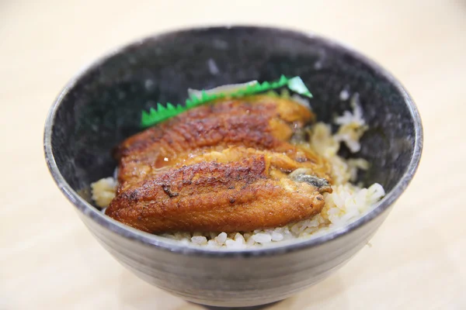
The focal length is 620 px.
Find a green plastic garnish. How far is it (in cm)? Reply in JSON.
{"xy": [210, 97], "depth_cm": 28.8}
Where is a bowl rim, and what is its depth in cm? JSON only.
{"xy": [252, 251], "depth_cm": 19.2}
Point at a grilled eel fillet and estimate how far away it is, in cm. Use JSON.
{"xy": [220, 170], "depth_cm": 24.2}
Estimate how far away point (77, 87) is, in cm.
26.1
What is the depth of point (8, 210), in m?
0.294
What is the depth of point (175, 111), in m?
0.289
